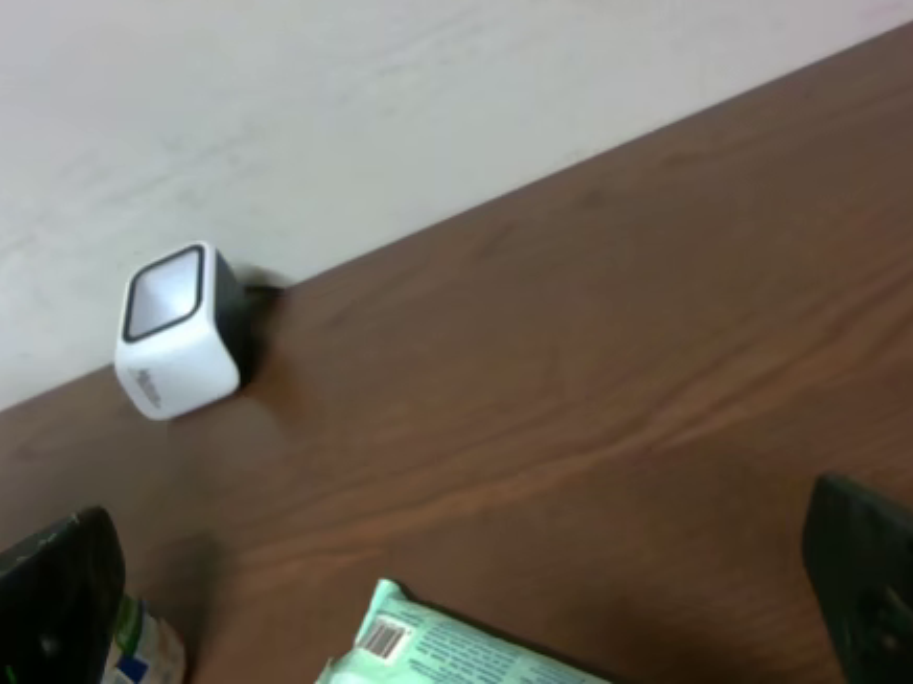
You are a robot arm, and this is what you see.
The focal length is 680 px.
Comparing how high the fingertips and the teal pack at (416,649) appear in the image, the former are higher.
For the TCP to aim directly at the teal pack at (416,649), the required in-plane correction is 1.1 centimeters left and 14.8 centimeters down.
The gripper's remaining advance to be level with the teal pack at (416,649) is 10.2 centimeters.
